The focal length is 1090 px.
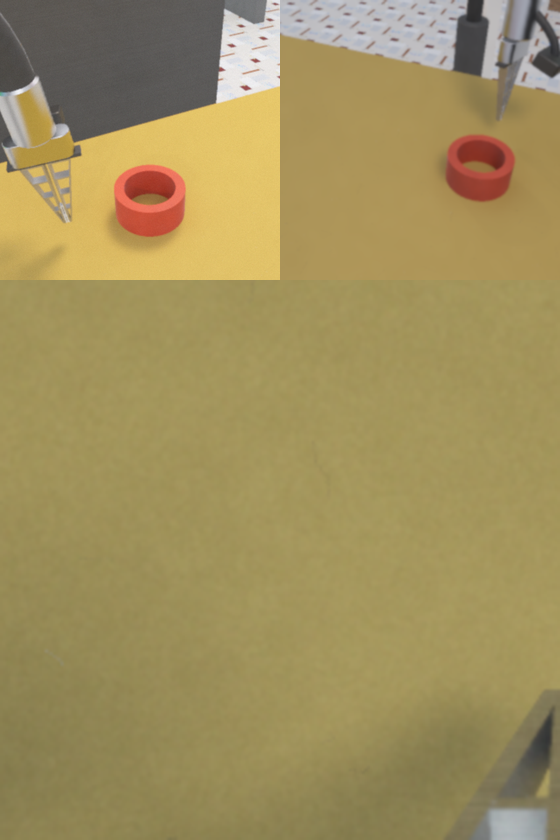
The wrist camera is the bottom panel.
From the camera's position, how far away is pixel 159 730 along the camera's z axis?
16.9 centimetres

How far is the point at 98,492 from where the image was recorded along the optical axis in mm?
159

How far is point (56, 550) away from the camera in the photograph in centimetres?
16.3

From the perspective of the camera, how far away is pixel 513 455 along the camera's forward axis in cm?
14.9
